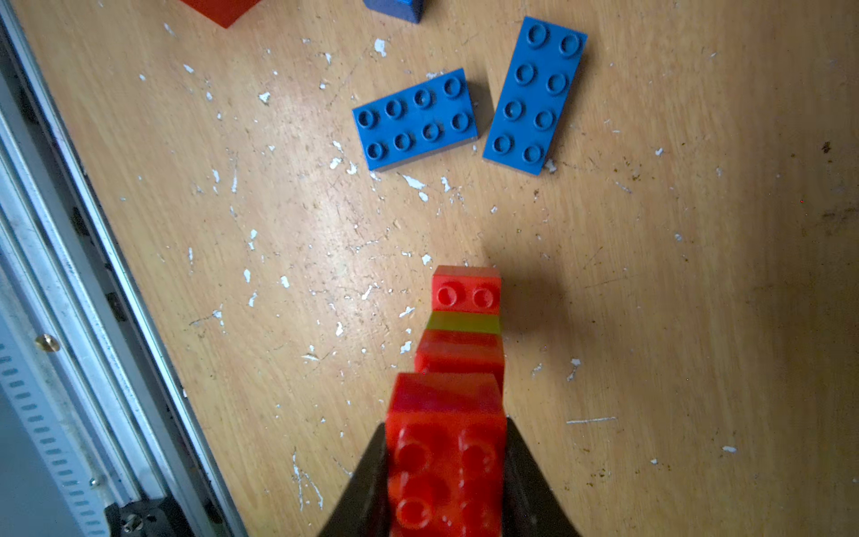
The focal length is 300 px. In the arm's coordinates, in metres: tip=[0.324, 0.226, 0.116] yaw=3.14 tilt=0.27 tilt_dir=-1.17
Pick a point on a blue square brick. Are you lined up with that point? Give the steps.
Blue square brick: pixel (547, 54)
Going straight down, the gripper lands at: (436, 438)
Gap right in the picture ~ 0.043 m
Gap up in the picture ~ 0.131 m
Picture right, in the arm's axes = (cos(yaw), sin(yaw)) = (cos(3.14), sin(3.14)) = (-1.000, 0.002)
Picture up, in the arm's axes = (-sin(yaw), cos(yaw)) = (-0.002, -1.000)
Move = gap right * picture right + gap up * picture up = 0.043 * (-1.000, 0.002) + 0.131 * (-0.002, -1.000) = (-0.043, -0.131) m
New position = tip + move = (0.324, 0.226) + (-0.043, -0.131) = (0.281, 0.095) m
Distance to move = sqrt((-0.043)**2 + (-0.131)**2) = 0.138 m
Lined up (within 0.02 m)? 0.138 >= 0.02, so no
